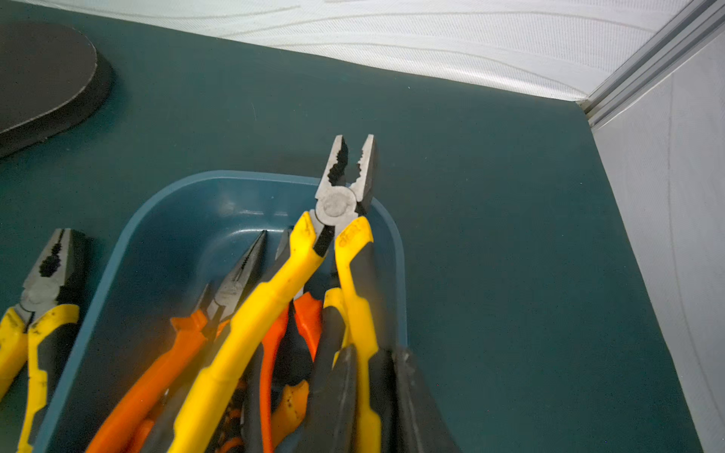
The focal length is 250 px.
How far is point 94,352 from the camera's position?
0.131 m

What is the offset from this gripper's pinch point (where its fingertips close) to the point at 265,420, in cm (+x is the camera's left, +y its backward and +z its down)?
(5.8, -4.4, 5.1)

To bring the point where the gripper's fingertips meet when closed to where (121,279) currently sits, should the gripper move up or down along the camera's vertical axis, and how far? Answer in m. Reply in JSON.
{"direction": "up", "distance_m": 0.020}

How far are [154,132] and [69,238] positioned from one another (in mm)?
111

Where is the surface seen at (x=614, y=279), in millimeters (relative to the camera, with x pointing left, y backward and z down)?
(-264, -274, 59)

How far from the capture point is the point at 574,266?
0.272 metres

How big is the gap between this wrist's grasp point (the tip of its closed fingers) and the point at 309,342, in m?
0.087

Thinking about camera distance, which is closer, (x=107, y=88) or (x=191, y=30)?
(x=107, y=88)

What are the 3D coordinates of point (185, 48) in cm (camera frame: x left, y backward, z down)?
(21.5, -29.6, -18.8)

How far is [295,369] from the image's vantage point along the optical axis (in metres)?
0.181

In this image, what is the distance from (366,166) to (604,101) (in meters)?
0.419

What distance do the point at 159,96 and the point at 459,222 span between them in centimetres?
33.7

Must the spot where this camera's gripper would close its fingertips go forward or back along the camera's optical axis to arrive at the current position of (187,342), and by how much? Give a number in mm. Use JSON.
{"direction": "forward", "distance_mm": 67}

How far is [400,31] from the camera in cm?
30.7

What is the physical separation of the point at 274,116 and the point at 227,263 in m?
0.161

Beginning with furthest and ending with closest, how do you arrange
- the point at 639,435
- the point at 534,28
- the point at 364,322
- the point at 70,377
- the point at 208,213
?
the point at 534,28 > the point at 639,435 > the point at 208,213 > the point at 70,377 > the point at 364,322

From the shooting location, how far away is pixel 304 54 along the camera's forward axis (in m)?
0.326

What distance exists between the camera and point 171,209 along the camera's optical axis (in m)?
0.167

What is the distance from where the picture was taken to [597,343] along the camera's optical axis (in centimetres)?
24.3

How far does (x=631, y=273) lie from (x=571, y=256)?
7.4cm

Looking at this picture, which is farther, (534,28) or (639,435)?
(534,28)

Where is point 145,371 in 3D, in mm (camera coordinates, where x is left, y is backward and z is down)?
(137, -155, 86)

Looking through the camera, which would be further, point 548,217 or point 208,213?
point 548,217

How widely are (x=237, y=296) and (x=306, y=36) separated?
0.983ft

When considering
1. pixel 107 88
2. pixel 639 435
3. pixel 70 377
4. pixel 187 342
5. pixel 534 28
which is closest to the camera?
pixel 70 377

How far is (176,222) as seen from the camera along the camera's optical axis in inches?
6.84

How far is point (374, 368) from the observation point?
0.258 feet
